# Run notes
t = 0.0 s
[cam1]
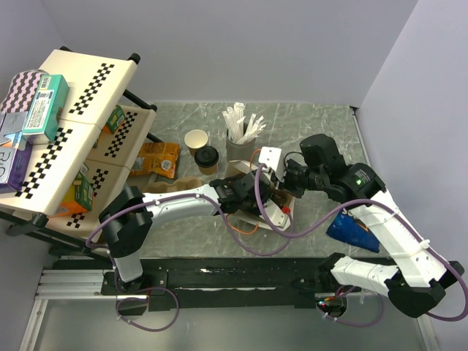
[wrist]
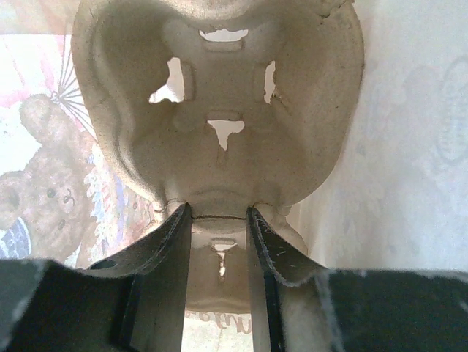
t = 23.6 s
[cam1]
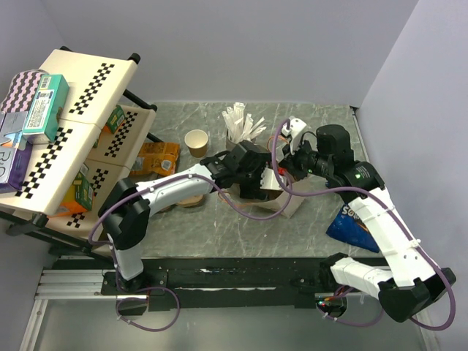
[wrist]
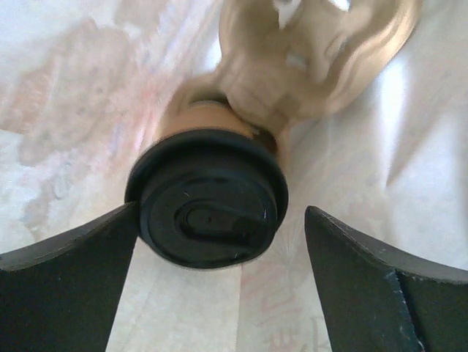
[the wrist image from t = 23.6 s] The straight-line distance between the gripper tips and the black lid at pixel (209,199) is 2 cm.
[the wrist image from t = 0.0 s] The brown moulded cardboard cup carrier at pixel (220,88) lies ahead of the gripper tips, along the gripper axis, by 5 cm.
